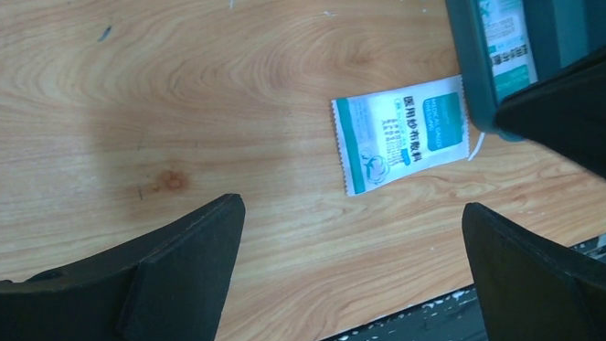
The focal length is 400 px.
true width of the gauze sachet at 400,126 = 0.056 metres
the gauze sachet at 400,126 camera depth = 0.256 metres
